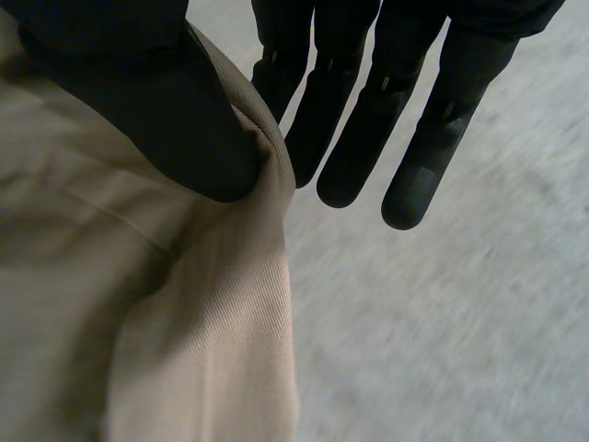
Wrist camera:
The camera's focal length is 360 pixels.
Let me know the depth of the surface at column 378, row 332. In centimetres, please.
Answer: 52.1cm
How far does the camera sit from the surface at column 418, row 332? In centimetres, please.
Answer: 51.4cm
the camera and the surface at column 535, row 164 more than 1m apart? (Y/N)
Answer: N
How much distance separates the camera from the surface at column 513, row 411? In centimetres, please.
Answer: 48.4cm
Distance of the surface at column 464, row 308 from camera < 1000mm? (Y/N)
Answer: Y
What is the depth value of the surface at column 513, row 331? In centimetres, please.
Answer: 49.7cm
